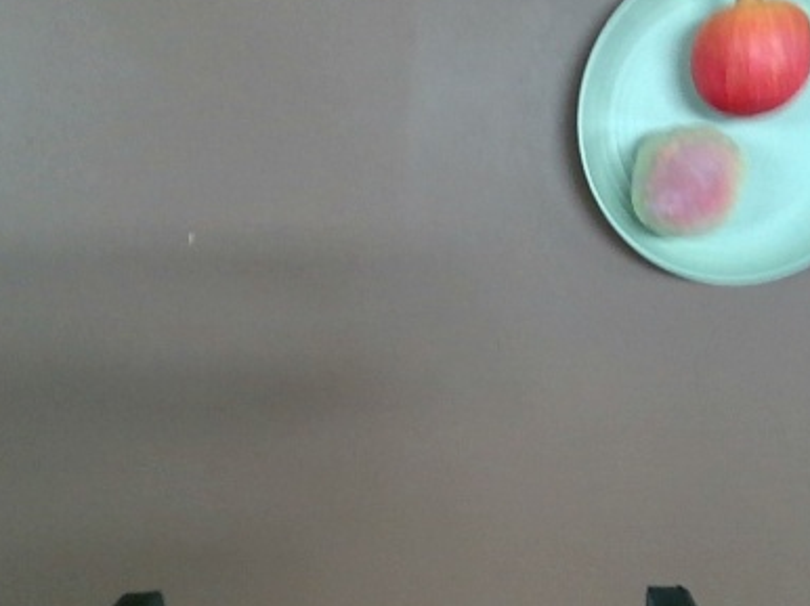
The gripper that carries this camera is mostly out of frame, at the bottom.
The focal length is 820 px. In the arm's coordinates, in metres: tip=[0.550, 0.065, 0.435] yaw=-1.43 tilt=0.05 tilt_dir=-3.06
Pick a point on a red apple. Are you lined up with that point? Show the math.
Red apple: at (752, 63)
Where the gripper would land: (441, 291)
Offset right in the picture ~ 0.197 m
Offset up in the picture ~ 0.149 m
Picture right, in the arm's axes = (cos(yaw), sin(yaw)) = (cos(-1.43), sin(-1.43)) = (0.140, -0.990)
Picture up, in the arm's axes = (-sin(yaw), cos(yaw)) = (0.990, 0.140)
Move = offset right * picture right + offset up * picture up = 0.197 * (0.140, -0.990) + 0.149 * (0.990, 0.140) = (0.175, -0.174) m
Goal = tip + move = (0.550, 0.065) + (0.175, -0.174) = (0.725, -0.109) m
Distance to move = sqrt(0.175**2 + (-0.174)**2) = 0.247 m
Lined up (within 0.02 m)? 0.247 >= 0.02, so no
